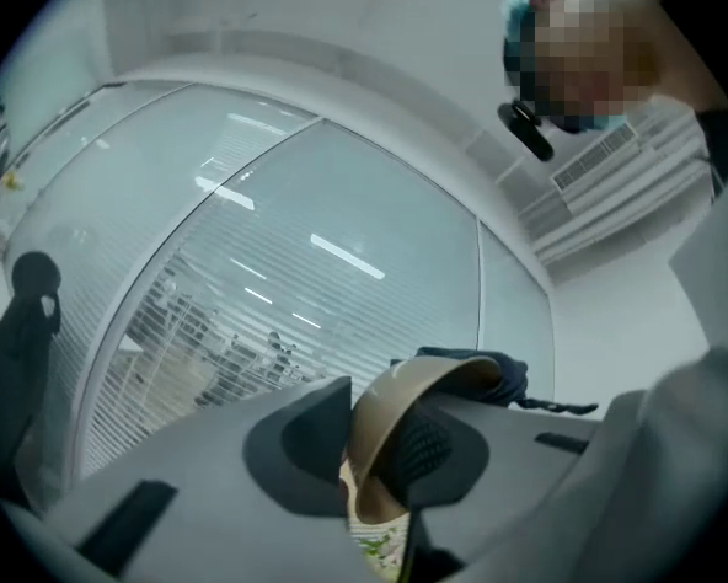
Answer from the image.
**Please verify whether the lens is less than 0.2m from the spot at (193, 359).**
no

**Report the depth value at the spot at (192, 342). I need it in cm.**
about 31.8cm

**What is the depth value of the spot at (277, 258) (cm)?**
about 46.1cm

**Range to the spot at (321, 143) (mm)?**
about 681mm

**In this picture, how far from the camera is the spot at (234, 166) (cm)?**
about 47.6cm

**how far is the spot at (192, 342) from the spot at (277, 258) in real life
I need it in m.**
about 0.290m

